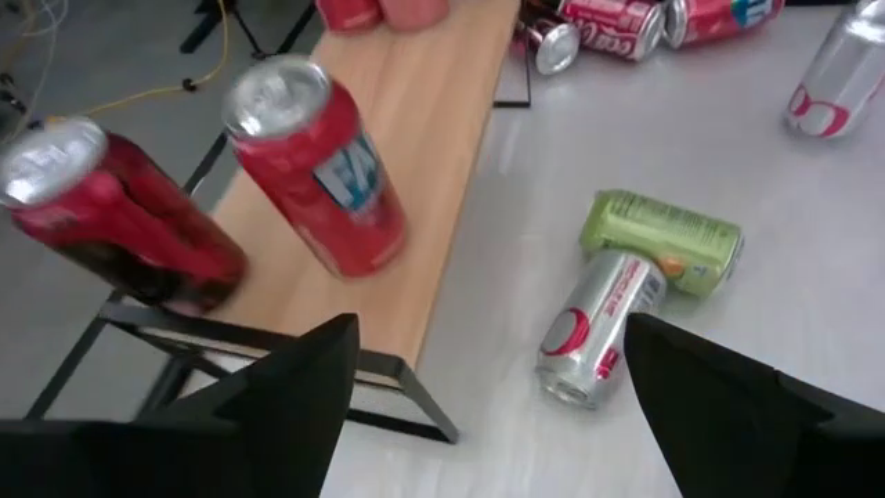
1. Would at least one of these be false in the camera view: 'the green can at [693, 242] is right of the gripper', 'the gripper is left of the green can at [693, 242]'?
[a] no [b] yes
[a] no
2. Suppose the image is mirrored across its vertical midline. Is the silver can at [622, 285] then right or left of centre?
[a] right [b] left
[b] left
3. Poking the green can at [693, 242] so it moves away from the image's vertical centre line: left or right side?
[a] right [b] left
[b] left
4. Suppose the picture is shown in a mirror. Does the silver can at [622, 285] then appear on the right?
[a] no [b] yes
[a] no
